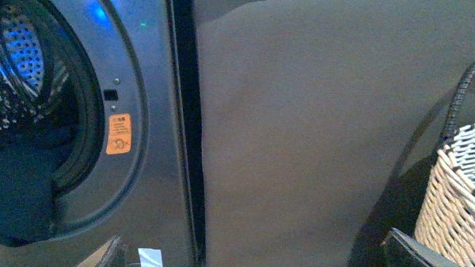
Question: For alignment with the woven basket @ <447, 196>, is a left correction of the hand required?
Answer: no

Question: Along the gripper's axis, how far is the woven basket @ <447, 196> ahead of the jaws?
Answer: About 19.6 cm, forward only.

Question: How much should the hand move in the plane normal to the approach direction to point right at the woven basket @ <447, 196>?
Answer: Go 23.0 cm to the right and 12.2 cm down.

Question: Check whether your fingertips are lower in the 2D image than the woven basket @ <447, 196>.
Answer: Yes.

